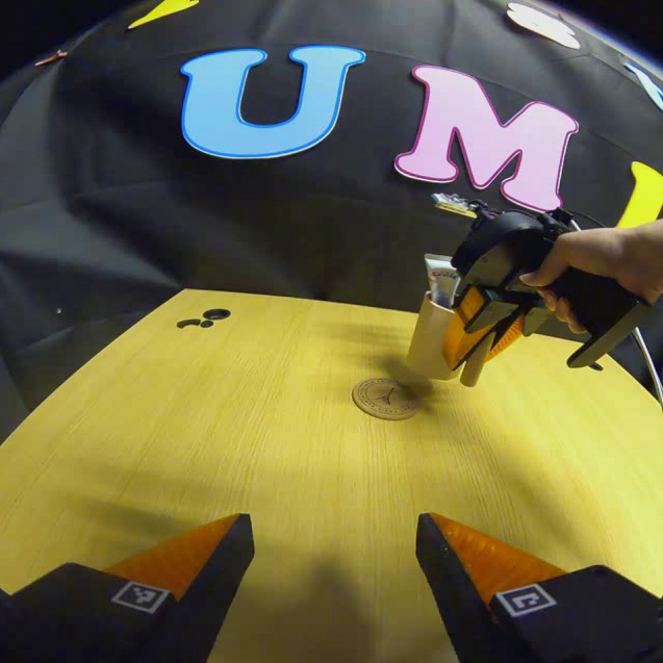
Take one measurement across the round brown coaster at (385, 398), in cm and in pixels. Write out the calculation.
True span ~ 9.3 cm
Edges: (352, 399), (421, 399)
Apparent span = 421 - 352 = 69 px
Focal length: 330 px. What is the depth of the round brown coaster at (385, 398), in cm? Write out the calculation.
Depth = focal length * true span / apparent span = 330 * 9.3 / 69 = 44.5 cm
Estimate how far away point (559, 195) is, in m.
0.473
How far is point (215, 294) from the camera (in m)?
0.677
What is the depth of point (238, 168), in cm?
46.6
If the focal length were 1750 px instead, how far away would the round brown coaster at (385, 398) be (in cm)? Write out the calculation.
Depth = focal length * true span / apparent span = 1750 * 9.3 / 69 = 235.9 cm
